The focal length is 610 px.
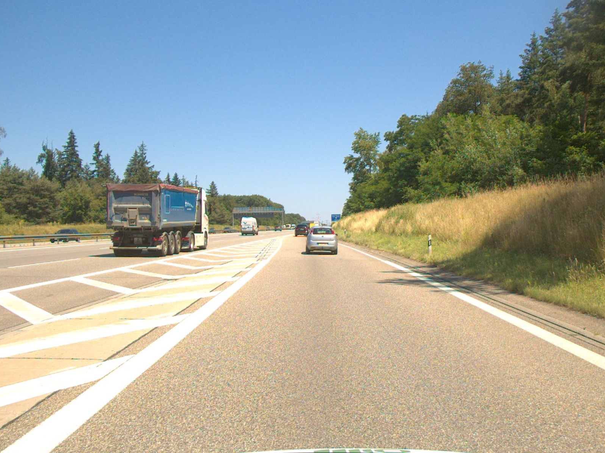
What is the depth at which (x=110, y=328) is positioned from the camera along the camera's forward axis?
9.27 meters

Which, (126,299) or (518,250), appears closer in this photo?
(126,299)

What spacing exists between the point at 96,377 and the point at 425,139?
2777 inches

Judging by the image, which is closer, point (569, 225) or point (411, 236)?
point (569, 225)

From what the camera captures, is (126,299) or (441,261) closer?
(126,299)

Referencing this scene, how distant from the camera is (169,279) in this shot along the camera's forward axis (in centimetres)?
1779

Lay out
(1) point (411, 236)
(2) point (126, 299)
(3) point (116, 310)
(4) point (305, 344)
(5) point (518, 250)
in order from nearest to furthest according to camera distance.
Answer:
1. (4) point (305, 344)
2. (3) point (116, 310)
3. (2) point (126, 299)
4. (5) point (518, 250)
5. (1) point (411, 236)

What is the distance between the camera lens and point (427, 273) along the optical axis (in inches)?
781

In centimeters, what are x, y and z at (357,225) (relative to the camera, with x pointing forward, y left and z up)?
(6795, -618, 5)

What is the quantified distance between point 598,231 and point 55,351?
12743 mm

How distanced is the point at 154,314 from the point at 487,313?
19.3 ft

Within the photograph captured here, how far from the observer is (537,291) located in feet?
41.3

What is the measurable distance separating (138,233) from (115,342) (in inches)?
820

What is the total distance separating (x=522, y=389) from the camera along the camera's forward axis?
578 cm

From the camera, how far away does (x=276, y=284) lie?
16.3m

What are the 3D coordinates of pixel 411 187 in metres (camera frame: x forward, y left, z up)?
(70.77, -12.80, 4.32)

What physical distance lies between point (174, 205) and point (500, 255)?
17.7 m

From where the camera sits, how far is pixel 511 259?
18.6 m

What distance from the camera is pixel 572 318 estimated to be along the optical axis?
9908mm

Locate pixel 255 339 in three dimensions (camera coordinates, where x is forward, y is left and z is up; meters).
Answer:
(8.43, 0.64, -1.48)

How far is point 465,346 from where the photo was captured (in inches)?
306

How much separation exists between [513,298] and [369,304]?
3.18 metres

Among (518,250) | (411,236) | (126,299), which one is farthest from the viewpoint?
(411,236)
